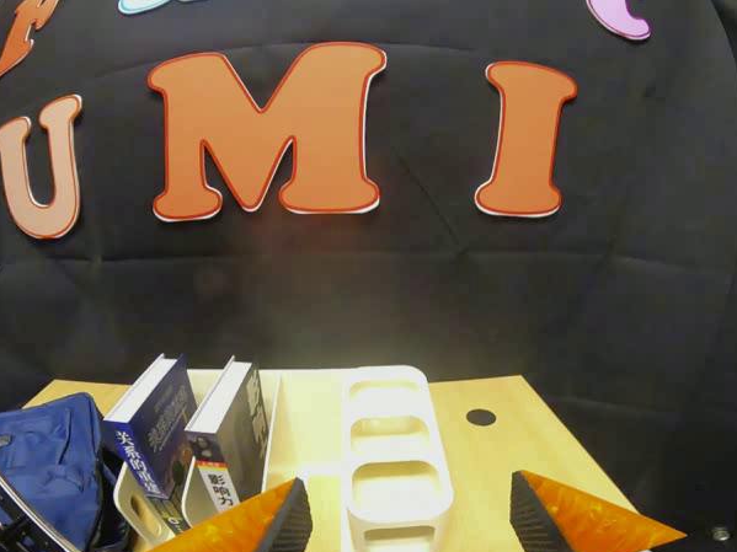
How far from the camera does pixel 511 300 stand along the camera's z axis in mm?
699

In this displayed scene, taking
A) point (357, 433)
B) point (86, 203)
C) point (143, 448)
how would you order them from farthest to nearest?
point (86, 203)
point (357, 433)
point (143, 448)

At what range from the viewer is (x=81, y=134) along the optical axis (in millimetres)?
504

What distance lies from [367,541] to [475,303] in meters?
0.496

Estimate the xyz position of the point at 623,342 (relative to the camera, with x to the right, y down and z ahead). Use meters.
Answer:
(0.548, 0.151, 0.719)

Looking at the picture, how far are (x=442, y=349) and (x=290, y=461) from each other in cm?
37.6

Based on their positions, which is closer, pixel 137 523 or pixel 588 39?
pixel 137 523

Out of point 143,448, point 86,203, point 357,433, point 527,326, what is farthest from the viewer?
point 527,326

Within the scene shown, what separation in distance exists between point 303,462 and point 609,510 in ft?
1.703

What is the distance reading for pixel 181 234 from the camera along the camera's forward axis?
1.976ft

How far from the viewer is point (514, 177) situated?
0.598m

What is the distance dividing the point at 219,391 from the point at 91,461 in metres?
0.268

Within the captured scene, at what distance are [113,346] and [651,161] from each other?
1.136 metres

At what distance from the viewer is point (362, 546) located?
0.318 meters

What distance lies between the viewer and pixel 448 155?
580 millimetres

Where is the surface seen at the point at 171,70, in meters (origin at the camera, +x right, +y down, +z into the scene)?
(-0.308, -0.369, 0.483)

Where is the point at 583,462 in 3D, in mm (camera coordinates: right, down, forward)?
(341, 330, 496)

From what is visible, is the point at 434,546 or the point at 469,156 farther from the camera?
the point at 469,156

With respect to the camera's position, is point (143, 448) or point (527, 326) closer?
point (143, 448)

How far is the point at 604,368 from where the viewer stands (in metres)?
0.749

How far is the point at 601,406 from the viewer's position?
30.18 inches

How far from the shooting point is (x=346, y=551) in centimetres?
36.6

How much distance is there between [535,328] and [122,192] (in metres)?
0.813
